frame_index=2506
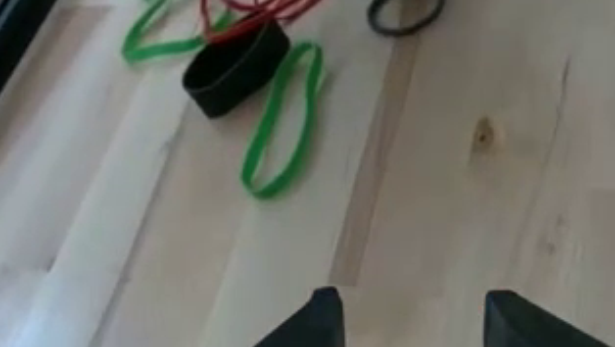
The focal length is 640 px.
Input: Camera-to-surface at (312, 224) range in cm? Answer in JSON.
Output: {"value_cm": 25.0}
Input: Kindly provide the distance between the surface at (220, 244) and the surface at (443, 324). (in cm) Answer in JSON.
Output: {"value_cm": 9.9}
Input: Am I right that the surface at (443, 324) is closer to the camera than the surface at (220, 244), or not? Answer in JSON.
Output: {"value": true}
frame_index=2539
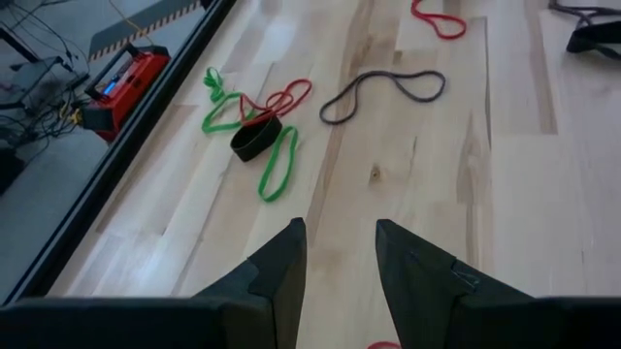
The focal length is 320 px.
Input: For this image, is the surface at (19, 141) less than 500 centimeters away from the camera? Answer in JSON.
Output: {"value": true}
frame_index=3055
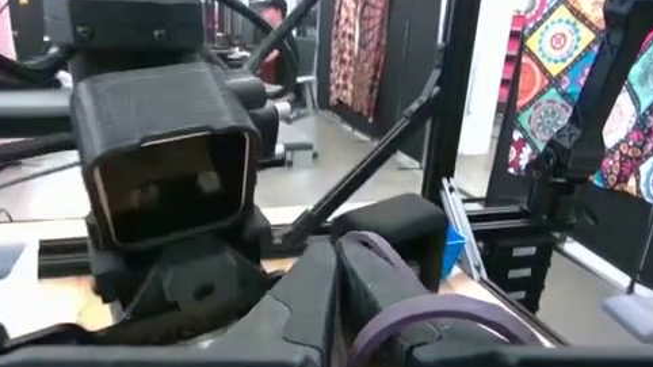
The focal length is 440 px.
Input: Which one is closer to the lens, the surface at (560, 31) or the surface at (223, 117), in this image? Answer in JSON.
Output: {"value": "surface at (223, 117)"}
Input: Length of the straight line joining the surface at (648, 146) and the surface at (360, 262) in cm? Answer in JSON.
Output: {"value_cm": 237.0}
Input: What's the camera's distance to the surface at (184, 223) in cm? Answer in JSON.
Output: {"value_cm": 15.0}
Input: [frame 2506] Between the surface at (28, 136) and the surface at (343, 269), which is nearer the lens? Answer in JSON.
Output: {"value": "surface at (343, 269)"}
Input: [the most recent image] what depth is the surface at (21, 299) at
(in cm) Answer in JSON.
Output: {"value_cm": 43.4}
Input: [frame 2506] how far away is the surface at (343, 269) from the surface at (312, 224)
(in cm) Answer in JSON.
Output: {"value_cm": 2.5}
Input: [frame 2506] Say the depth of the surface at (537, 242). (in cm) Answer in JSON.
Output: {"value_cm": 21.3}
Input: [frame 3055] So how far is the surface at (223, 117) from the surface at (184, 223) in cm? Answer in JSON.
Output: {"value_cm": 4.3}
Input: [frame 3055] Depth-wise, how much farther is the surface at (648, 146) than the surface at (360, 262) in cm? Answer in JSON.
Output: {"value_cm": 190.8}
